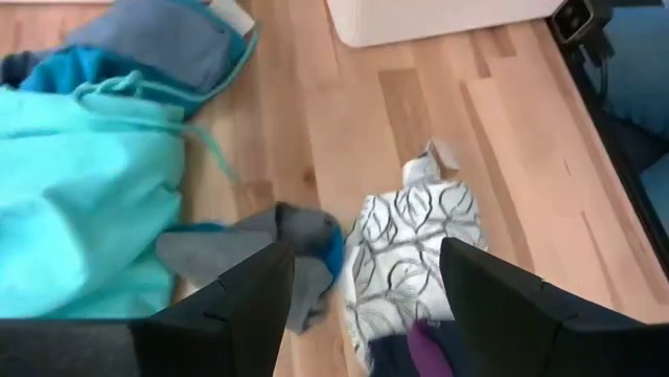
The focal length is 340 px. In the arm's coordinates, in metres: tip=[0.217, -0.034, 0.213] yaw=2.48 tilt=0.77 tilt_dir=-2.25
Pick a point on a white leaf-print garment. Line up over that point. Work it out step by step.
White leaf-print garment: pixel (412, 241)
Spot straight below the gripper: (347, 308)
Error right in the image ≈ 0.053 m
Error up in the image ≈ 0.050 m
Image right, in the arm's axes = (cos(yaw), sin(yaw)) = (cos(2.48), sin(2.48)) = (-0.789, 0.614)
Image up, in the arm's axes = (-sin(yaw), cos(yaw)) = (-0.614, -0.789)
Move = error right × image right + error up × image up = 0.053 × (-0.789, 0.614) + 0.050 × (-0.614, -0.789) = (-0.073, -0.007) m
New position = tip + move = (0.217, -0.034) + (-0.073, -0.007) = (0.144, -0.041) m
Length of the move = √((-0.073)² + (-0.007)²) = 0.073 m
Lined up to begin with (within 0.02 m)? 0.073 ≥ 0.02, so no
